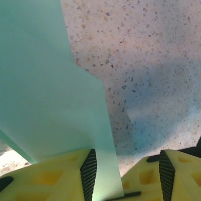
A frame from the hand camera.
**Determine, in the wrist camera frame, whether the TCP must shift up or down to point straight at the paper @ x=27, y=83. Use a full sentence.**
In the gripper's camera frame, the direction toward the paper @ x=27, y=83 is up.

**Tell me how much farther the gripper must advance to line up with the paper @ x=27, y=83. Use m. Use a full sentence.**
Counting only the direction the gripper points, the paper @ x=27, y=83 is ahead of the jaw tips by 0.017 m.

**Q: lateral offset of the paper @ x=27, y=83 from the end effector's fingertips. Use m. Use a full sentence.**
The lateral move that lines the hand up with the paper @ x=27, y=83 is 0.050 m left.

